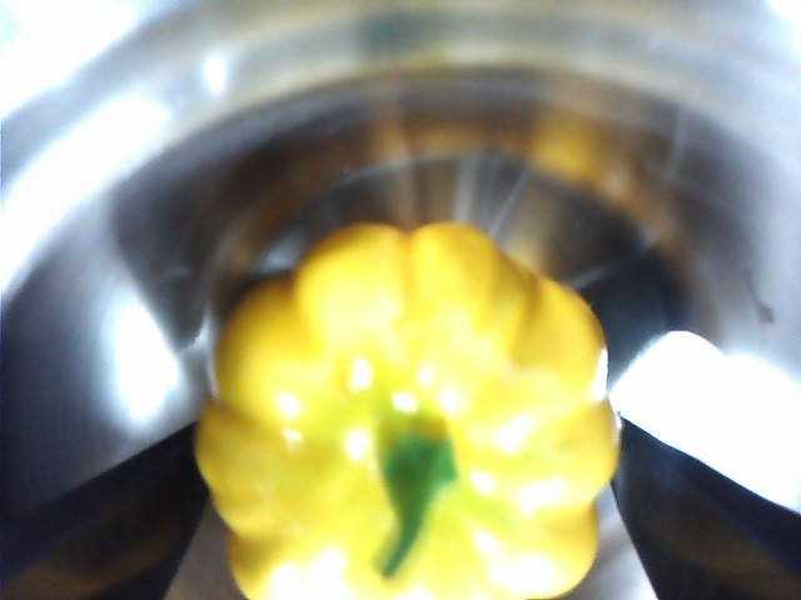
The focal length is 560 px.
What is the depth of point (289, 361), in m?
0.086
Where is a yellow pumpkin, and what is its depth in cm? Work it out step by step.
Pixel: (413, 375)
Opposite edges: (204, 411), (611, 411)
Apparent size = 611 - 204 = 407 px
Actual size: about 6.7 cm
Depth = focal length * actual size / apparent size = 560 * 6.7 / 407 = 9.2 cm
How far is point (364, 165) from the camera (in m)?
0.141
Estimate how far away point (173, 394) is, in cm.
15.2
